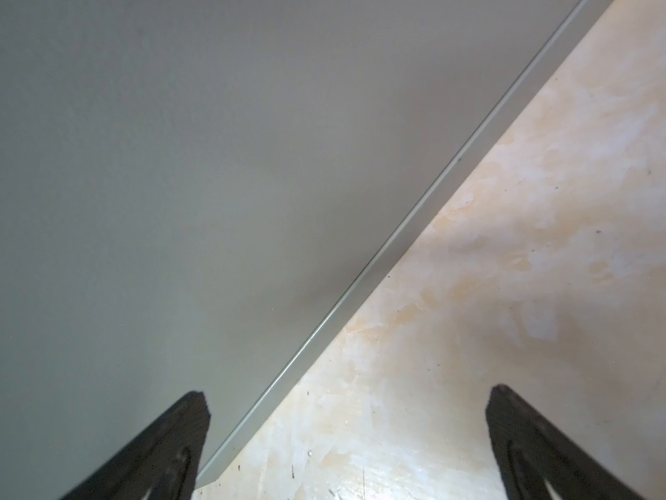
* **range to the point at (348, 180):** 11.3 centimetres
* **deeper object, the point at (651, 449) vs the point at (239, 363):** the point at (239, 363)
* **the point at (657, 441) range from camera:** 9.8 centimetres
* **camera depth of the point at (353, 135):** 10.0 centimetres
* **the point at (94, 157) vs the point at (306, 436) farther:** the point at (306, 436)
